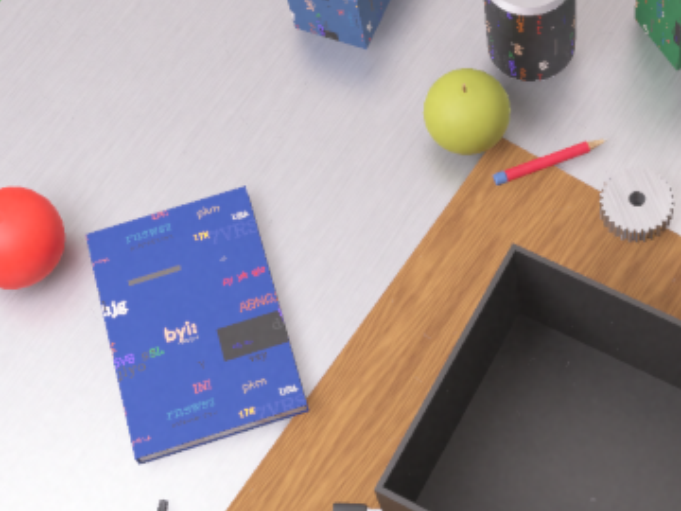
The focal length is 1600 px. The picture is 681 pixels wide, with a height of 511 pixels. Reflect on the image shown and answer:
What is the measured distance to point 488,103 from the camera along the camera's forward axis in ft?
4.096

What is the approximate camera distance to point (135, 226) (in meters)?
1.292

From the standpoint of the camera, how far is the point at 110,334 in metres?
1.256

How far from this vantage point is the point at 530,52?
1.274 m

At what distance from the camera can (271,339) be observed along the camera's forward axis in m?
1.237

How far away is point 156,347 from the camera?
4.091 ft
